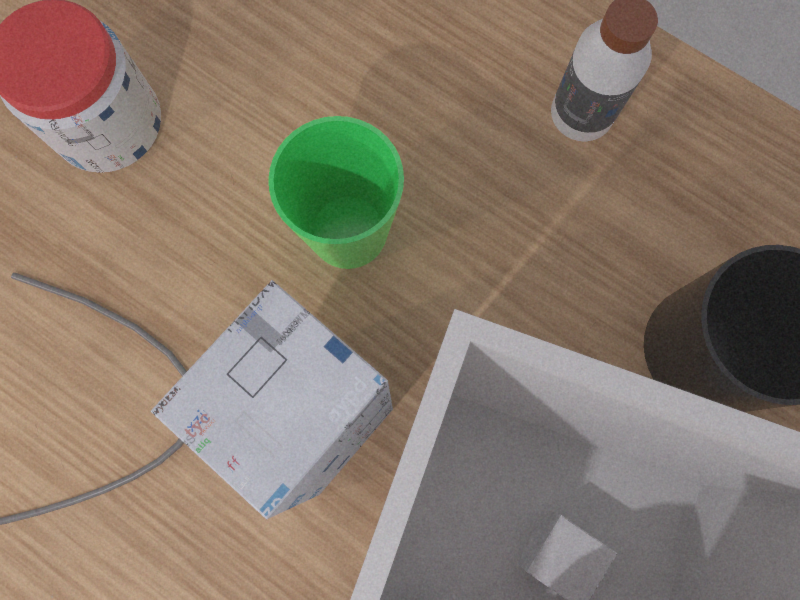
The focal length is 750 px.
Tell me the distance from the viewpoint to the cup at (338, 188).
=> about 51.6 centimeters
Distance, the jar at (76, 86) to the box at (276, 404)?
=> about 26.2 centimeters
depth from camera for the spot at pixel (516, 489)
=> about 49.0 centimeters
